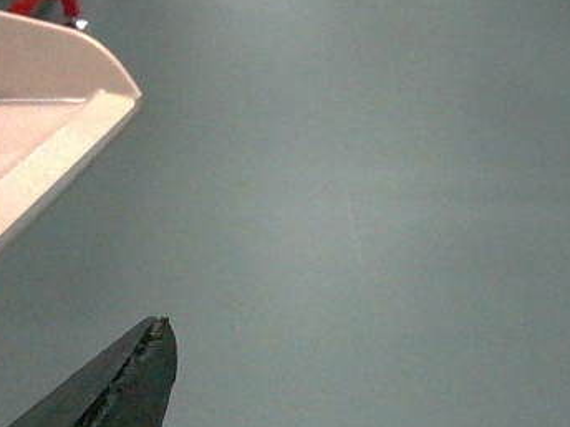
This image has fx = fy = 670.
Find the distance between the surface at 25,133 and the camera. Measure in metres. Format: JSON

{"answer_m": 0.310}

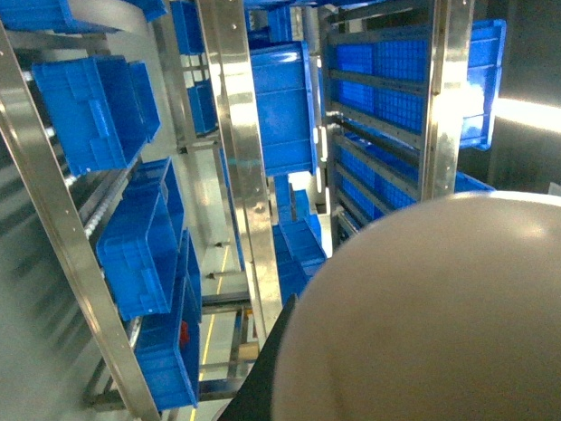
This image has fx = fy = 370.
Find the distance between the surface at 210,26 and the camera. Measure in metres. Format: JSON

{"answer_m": 0.781}

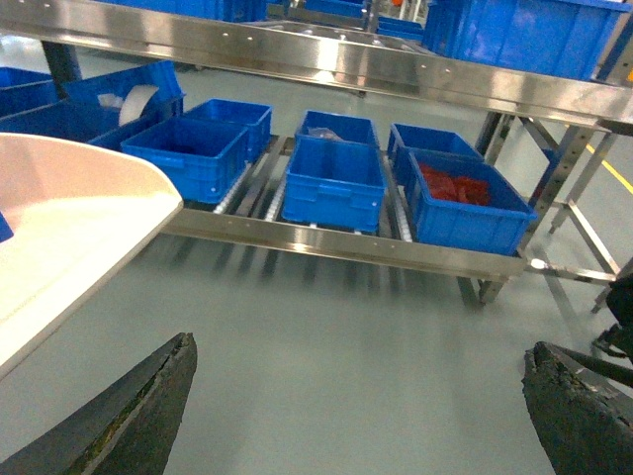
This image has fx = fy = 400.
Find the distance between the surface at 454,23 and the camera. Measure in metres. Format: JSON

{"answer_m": 0.939}

